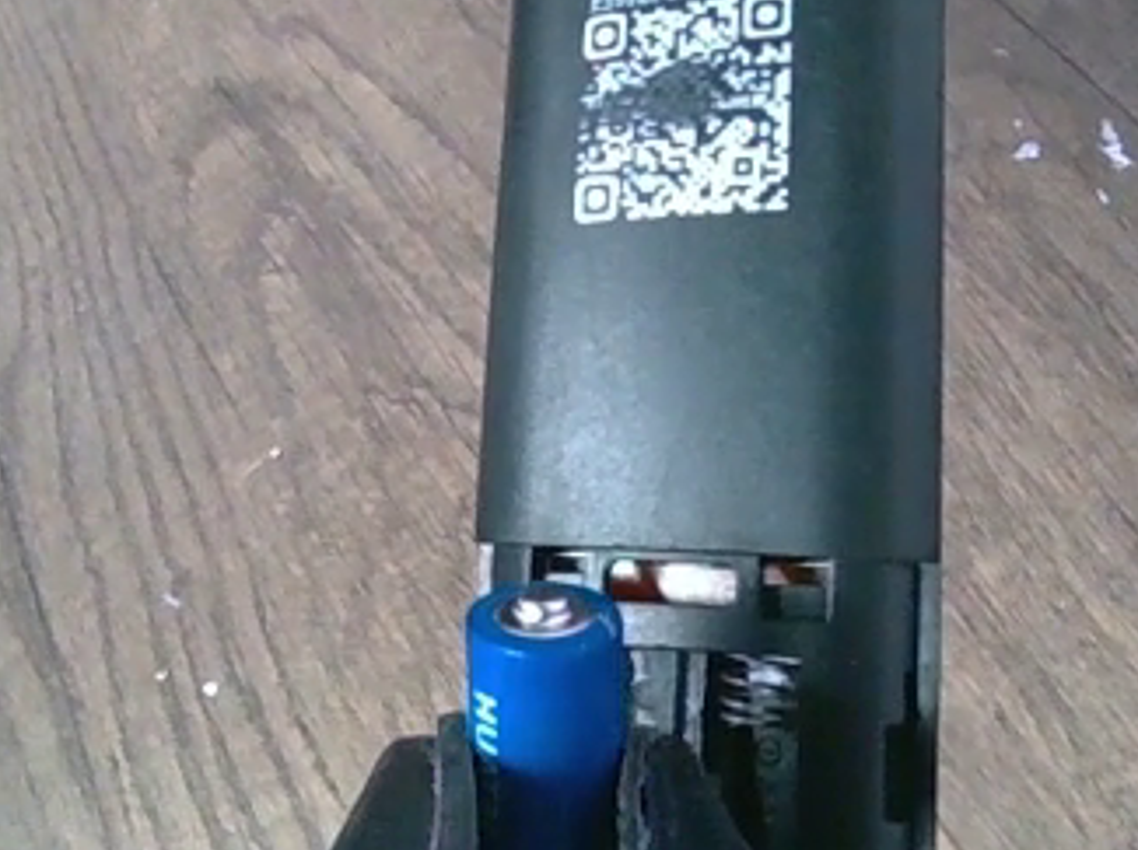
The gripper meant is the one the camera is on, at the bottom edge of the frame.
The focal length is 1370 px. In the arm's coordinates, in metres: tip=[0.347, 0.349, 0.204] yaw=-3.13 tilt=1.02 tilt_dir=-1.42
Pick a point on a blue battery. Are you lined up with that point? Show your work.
Blue battery: at (551, 669)
Spot straight below the gripper: (600, 821)
Gap right in the image: about 0.001 m
Gap up in the image: about 0.005 m
Image right, in the arm's axes = (cos(yaw), sin(yaw)) = (cos(-3.13), sin(-3.13)) = (-1.000, -0.012)
Image up, in the arm's axes = (-sin(yaw), cos(yaw)) = (0.012, -1.000)
Move = gap right * image right + gap up * image up = 0.001 * (-1.000, -0.012) + 0.005 * (0.012, -1.000) = (-0.001, -0.005) m
Goal = tip + move = (0.347, 0.349) + (-0.001, -0.005) = (0.346, 0.344) m
Distance to move = sqrt((-0.001)^2 + (-0.005)^2) = 0.005 m
Lined up (within 0.02 m)? 0.005 < 0.02, so yes
